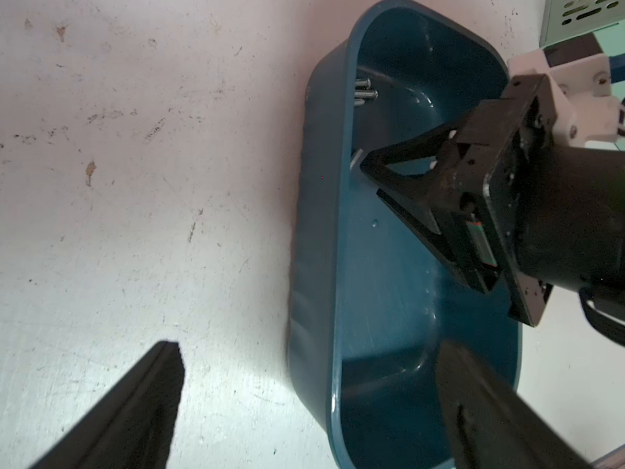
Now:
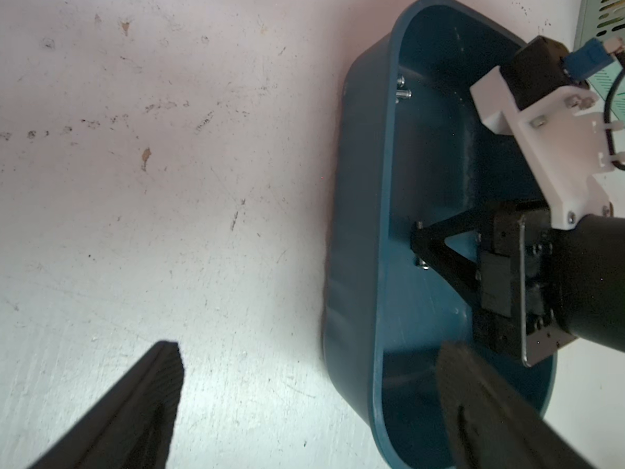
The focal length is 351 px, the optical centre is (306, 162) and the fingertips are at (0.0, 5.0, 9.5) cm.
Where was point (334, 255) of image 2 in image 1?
[297, 262]
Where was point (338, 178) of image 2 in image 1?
[301, 181]
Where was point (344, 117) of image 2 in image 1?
[307, 119]
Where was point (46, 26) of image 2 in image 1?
out of view
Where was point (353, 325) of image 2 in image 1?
[313, 335]
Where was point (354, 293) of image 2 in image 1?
[313, 302]
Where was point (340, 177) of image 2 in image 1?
[303, 181]
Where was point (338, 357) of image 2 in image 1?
[300, 368]
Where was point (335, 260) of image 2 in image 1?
[297, 268]
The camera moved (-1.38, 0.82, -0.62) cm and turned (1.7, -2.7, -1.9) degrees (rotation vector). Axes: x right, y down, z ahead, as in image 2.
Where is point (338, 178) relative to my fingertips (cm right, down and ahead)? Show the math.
Same point in image 1: (301, 181)
Lens distortion: small
With the camera's turn undone = (301, 181) rotated by (-1.7, 2.7, 1.9) degrees = (317, 192)
Parallax in x = 317 - 338 = -21 px
Pixels from centre = 317 - 306 = 11 px
Depth = (focal length * move right - pixels from centre * move ahead) / parallax = (351 * (-1.38) - 11 * (-0.62)) / (-21) = (-484.38 - (-6.82)) / (-21) = -477.56 / (-21) = 22.7 cm
Right of the camera = (x - centre x) * depth / focal length = (338 - 306) * 22.7 / 351 = 2.1 cm
Down from the camera = (y - centre y) * depth / focal length = (178 - 162) * 22.7 / 351 = 1.0 cm
Offset = (right, down, depth) - fingertips = (2.1, 1.0, 22.7) - (0.0, 5.0, 9.5) = (2.1, -4.0, 13.2) cm
Between the fingers? no
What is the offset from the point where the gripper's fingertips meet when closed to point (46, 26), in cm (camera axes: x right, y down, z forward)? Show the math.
Same point in image 1: out of view, so can't triangulate
Depth by eye: about 16.0 cm
Right of the camera: about -11.9 cm
Down from the camera: about -5.8 cm
Offset = (right, down, depth) - fingertips = (-11.9, -5.8, 16.0) - (0.0, 5.0, 9.5) = (-11.9, -10.8, 6.5) cm
Between the fingers? no
